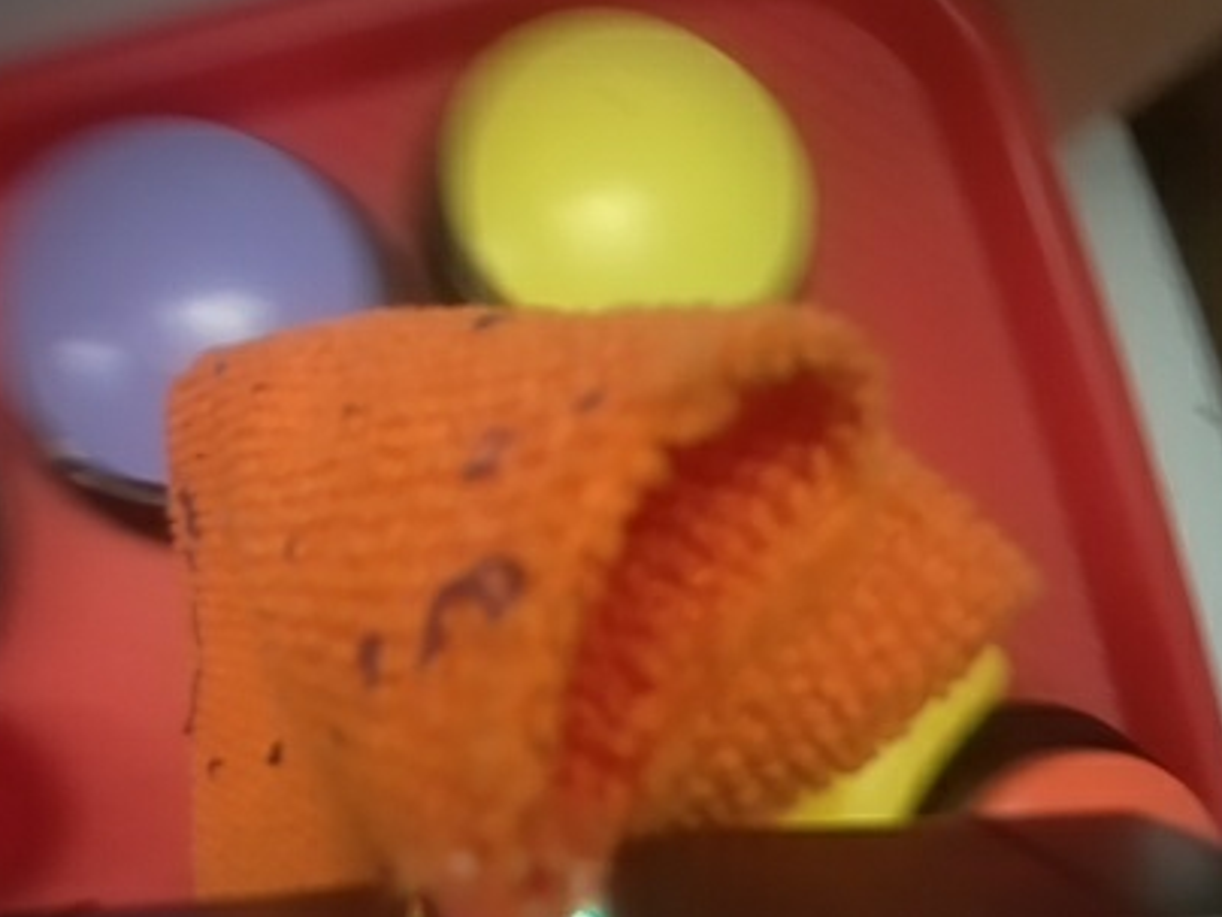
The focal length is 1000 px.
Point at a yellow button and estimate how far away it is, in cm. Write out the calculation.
Position in the image: (624, 158)
Edges: (440, 158), (809, 158)
Apparent size = 809 − 440 = 369 px
Actual size ≈ 7.5 cm
Distance from the camera = focal length × actual size / apparent size = 1000 × 7.5 / 369 = 20.3 cm
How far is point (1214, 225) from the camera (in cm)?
24.9
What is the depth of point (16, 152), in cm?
20.0
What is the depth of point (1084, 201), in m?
0.250
